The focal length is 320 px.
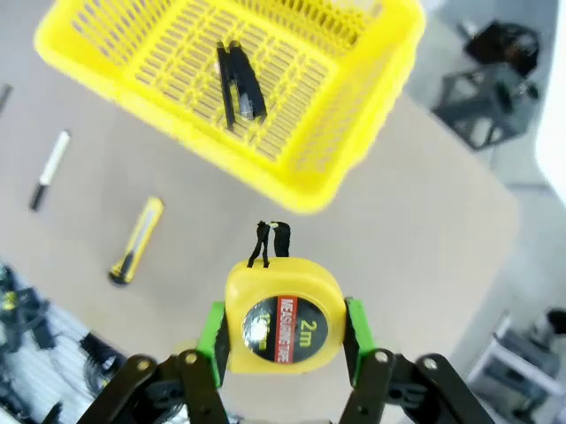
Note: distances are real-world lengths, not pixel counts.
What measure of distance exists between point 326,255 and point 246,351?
1.166 ft

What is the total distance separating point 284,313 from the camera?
0.411 feet

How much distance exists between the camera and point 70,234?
422 millimetres

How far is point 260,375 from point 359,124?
410 mm

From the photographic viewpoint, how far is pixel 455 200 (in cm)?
49.6

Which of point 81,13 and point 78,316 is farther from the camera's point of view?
point 78,316

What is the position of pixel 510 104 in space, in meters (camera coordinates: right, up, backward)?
(0.945, 0.478, -1.039)

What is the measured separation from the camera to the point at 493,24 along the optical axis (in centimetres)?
117.2

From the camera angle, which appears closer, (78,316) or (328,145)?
(328,145)

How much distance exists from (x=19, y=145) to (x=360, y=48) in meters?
0.55

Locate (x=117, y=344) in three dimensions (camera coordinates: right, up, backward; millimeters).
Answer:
(-270, -204, -448)

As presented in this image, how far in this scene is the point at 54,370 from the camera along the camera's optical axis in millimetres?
575

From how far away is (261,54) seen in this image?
0.43m

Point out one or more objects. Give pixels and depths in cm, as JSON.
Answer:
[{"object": "round yellow-and-black tape measure", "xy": [283, 320], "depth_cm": 12.5}, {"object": "knife", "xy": [135, 242], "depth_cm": 43.1}]

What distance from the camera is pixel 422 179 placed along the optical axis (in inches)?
19.06

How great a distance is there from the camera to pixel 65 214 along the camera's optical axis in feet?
1.37

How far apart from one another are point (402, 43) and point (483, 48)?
159.9 centimetres
